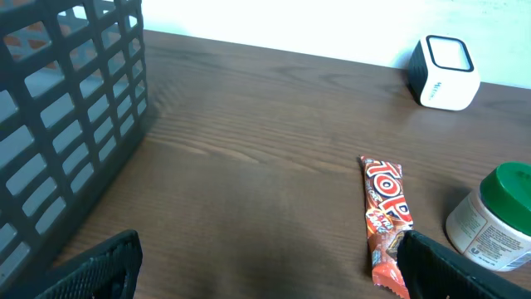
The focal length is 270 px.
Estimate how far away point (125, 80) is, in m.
0.256
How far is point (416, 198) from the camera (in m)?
0.308
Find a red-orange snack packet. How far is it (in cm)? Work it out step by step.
Position in the image: (387, 217)
Endpoints: (368, 229), (412, 225)
Size in pixels = √((412 − 368)² + (229 − 225)²) = 44 px
Actual size ≈ 4.2 cm
Depth = focal length × actual size / size in pixels = 270 × 4.2 / 44 = 25.8 cm
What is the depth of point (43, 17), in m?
0.145
